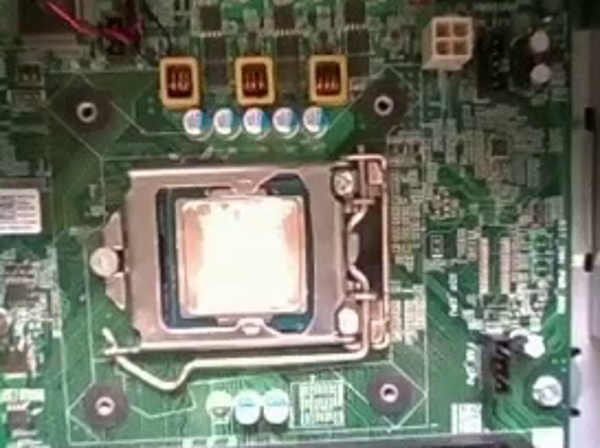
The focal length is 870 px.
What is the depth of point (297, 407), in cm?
23.1
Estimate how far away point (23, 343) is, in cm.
22.4
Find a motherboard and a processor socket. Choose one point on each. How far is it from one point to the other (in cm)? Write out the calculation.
Motherboard: at (75, 154), depth ≈ 21.9 cm
Processor socket: at (264, 258), depth ≈ 22.0 cm
Gap across the image ≈ 5.4 cm
Depth gap = 22.0 - 21.9 = 0.1 cm
Straight-line distance = sqrt(gap across the image^2 + depth gap^2) = sqrt(5.4^2 + 0.1^2) = 5.4 cm
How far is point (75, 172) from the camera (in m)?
0.22
